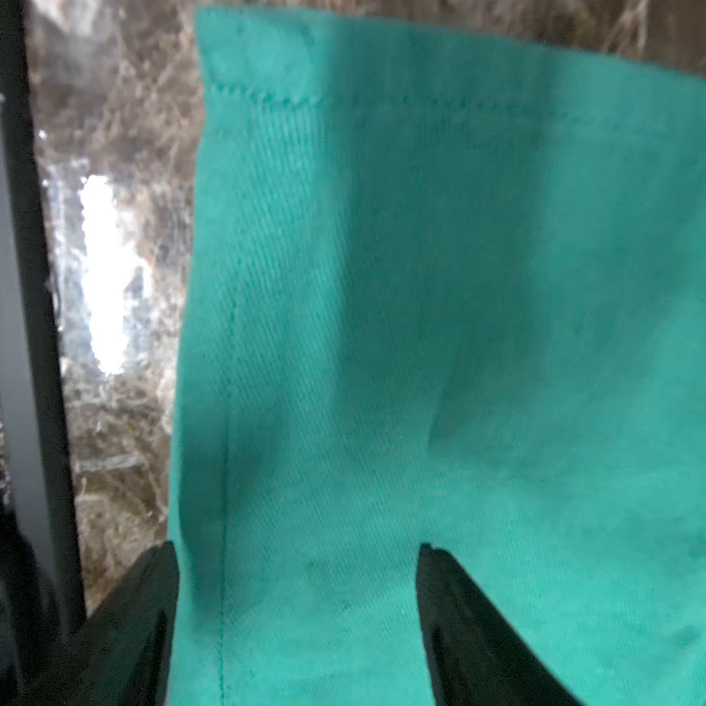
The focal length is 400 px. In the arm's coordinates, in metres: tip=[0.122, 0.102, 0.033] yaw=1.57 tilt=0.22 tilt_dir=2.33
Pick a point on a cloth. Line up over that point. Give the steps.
Cloth: pixel (532, 334)
Going straight down, the gripper lands at: (295, 504)
Offset right in the image ≈ 0.067 m
Offset up in the image ≈ 0.045 m
Image right, in the arm's axes = (cos(yaw), sin(yaw)) = (cos(1.57), sin(1.57)) = (0.001, 1.000)
Image up, in the arm's axes = (-sin(yaw), cos(yaw)) = (-1.000, 0.001)
Move = offset right * image right + offset up * image up = 0.067 * (0.001, 1.000) + 0.045 * (-1.000, 0.001) = (-0.045, 0.067) m
Goal = tip + move = (0.122, 0.102) + (-0.045, 0.067) = (0.077, 0.169) m
Length of the move = sqrt((-0.045)^2 + 0.067^2) = 0.081 m
Lined up to begin with (within 0.02 m)? 0.081 >= 0.02, so no
